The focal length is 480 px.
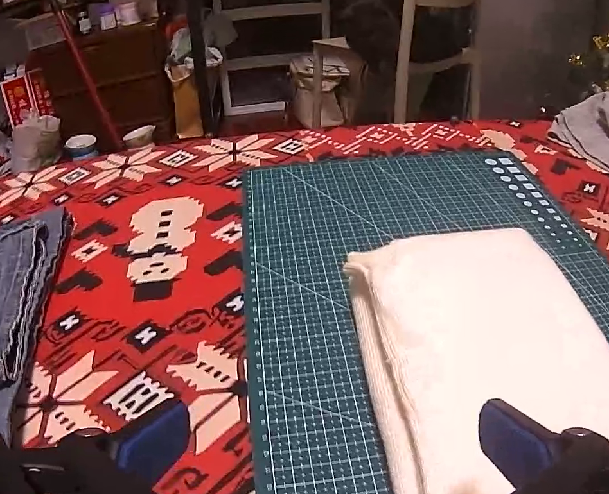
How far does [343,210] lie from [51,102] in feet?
5.609

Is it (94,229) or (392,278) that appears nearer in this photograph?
(392,278)

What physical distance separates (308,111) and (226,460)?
1626 millimetres

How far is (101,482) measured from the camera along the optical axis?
7.0 cm

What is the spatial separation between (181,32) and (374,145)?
140.9 centimetres

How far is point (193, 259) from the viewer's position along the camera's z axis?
37.3 cm

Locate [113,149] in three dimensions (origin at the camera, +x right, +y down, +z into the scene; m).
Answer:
(-0.727, -0.382, 1.698)

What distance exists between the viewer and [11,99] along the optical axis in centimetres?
164.2

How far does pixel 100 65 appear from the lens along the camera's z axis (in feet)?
5.077

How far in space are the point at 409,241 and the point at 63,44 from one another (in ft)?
5.579

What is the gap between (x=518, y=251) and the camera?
289 mm

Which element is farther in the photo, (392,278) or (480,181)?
(480,181)

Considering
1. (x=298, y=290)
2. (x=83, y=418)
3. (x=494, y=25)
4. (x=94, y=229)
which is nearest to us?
(x=83, y=418)

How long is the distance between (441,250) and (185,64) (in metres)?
1.536

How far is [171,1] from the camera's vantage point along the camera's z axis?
160.6 centimetres

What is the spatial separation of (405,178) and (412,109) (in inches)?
52.55

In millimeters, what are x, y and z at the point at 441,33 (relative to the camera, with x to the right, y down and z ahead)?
(329, -540, 1072)

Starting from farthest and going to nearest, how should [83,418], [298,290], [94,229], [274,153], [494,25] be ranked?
[494,25]
[274,153]
[94,229]
[298,290]
[83,418]

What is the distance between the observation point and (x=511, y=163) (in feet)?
1.581

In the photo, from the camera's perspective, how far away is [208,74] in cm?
156.7

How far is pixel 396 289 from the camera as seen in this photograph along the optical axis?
26.1cm

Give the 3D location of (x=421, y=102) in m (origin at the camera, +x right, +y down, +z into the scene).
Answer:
(0.424, -0.543, 1.689)
